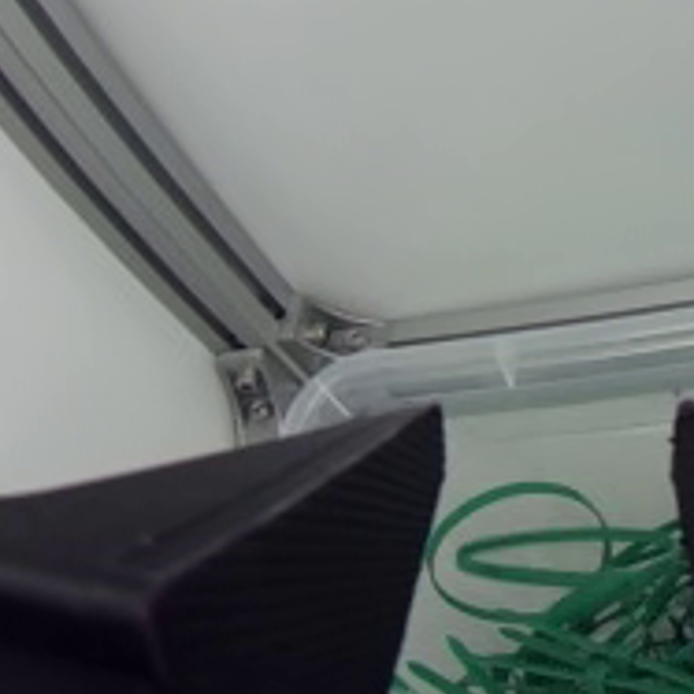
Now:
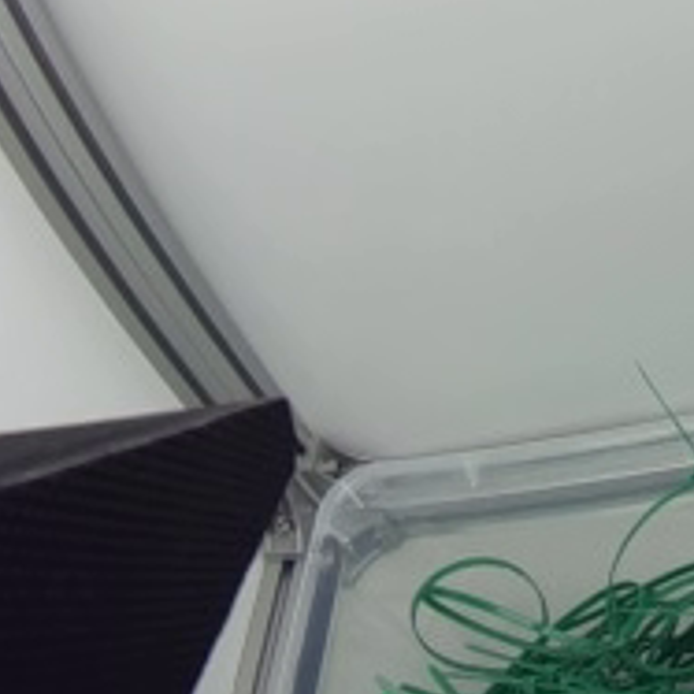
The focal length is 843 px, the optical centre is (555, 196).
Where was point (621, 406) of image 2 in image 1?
[691, 253]
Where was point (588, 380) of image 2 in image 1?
[650, 219]
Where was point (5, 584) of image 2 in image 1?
on the gripper
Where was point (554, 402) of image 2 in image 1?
[605, 248]
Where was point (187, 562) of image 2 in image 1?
on the gripper
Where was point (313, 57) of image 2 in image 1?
out of view
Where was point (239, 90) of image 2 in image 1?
out of view
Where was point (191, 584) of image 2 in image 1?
on the gripper
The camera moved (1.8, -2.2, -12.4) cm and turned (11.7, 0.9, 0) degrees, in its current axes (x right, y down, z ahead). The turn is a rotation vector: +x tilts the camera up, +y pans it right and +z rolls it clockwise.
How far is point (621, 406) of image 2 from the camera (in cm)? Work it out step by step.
Same point in image 1: (691, 253)
Lens distortion: small
With the camera's turn undone = (691, 253) rotated by (-11.7, -0.9, 0) degrees = (682, 431)
Shift in x = 682 - 621 = 61 px
Pixels from centre = 682 - 555 = 127 px
Depth = (focal length · move right - pixels from centre · move ahead) / shift = (843 · 1.8 - 127 · (-12.4)) / 61 = (1517.4 - (-1574.8)) / 61 = 3092.2 / 61 = 50.7 cm
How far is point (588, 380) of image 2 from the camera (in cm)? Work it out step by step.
Same point in image 1: (650, 219)
Lens distortion: small
With the camera's turn undone = (650, 219) rotated by (-11.7, -0.9, 0) degrees = (639, 395)
Shift in x = 639 - 588 = 51 px
Pixels from centre = 639 - 555 = 84 px
Depth = (focal length · move right - pixels from centre · move ahead) / shift = (843 · 1.8 - 84 · (-12.4)) / 51 = (1517.4 - (-1041.6)) / 51 = 2559 / 51 = 50.2 cm
